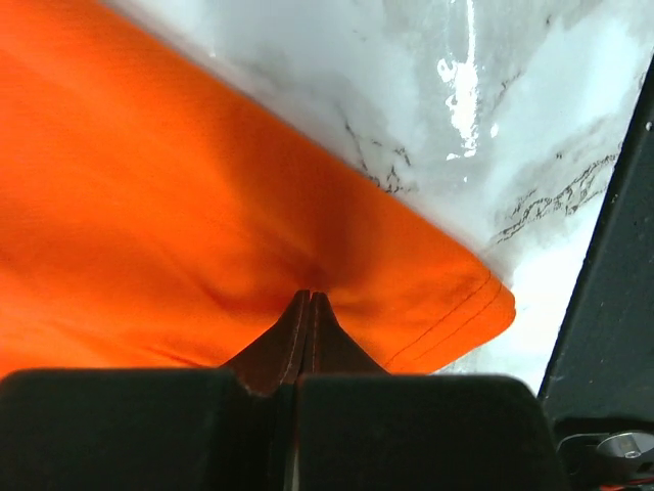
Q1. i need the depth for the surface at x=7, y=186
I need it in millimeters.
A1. 122 mm

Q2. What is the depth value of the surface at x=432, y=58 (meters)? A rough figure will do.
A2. 0.10 m

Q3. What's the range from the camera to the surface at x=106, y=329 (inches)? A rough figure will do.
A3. 6 in

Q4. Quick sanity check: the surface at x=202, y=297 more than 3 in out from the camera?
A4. yes

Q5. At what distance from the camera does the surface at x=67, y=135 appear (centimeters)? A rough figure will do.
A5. 11 cm

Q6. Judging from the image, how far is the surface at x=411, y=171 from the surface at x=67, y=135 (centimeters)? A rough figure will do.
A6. 10 cm

